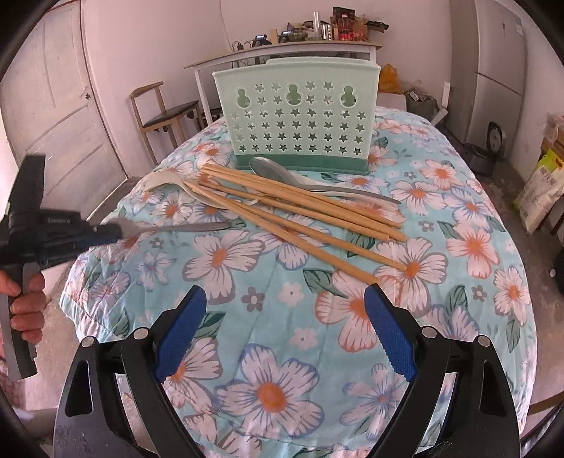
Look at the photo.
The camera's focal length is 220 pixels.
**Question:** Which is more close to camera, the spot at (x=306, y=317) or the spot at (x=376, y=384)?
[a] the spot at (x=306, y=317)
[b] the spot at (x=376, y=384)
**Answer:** [b] the spot at (x=376, y=384)

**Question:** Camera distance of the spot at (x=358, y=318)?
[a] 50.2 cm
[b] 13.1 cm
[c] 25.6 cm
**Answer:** [b] 13.1 cm

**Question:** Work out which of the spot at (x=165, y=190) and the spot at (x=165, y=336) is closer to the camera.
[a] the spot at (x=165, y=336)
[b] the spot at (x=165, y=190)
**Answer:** [a] the spot at (x=165, y=336)

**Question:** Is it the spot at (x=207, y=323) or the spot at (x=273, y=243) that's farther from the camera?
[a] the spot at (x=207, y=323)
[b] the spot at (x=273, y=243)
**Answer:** [b] the spot at (x=273, y=243)

